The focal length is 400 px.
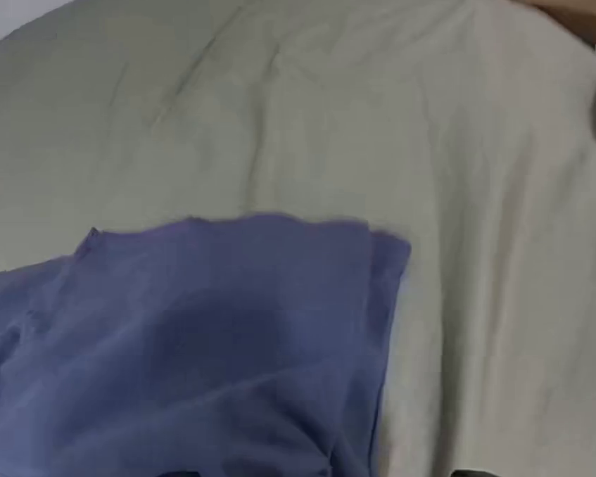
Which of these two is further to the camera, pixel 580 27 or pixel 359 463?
pixel 580 27

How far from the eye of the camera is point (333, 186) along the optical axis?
246mm

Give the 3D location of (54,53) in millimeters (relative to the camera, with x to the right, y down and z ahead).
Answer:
(-398, -322, 549)

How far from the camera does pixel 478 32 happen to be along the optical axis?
0.383 meters

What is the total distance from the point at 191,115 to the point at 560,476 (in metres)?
0.348

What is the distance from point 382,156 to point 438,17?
27.9 centimetres

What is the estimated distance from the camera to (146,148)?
303mm

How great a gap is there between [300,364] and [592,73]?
41.9cm

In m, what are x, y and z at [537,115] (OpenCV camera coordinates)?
(0.191, -0.108, 0.282)

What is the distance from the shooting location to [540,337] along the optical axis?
16.9 centimetres

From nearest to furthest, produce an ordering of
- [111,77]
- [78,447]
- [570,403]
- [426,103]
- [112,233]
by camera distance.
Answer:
1. [570,403]
2. [78,447]
3. [112,233]
4. [426,103]
5. [111,77]

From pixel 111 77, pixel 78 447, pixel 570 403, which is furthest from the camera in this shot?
pixel 111 77

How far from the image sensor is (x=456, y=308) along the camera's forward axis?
184mm

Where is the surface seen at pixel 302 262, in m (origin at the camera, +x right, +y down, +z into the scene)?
(0.002, 0.012, 0.200)

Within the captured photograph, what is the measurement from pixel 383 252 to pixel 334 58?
0.762ft

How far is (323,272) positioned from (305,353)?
0.137ft

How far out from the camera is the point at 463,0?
1.491 ft

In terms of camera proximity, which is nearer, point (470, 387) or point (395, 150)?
point (470, 387)

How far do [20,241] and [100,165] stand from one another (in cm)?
8.8

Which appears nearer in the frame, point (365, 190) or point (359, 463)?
point (359, 463)

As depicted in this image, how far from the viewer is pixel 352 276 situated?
0.635 feet

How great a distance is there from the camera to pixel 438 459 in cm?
14.3

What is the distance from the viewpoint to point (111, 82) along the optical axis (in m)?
0.401
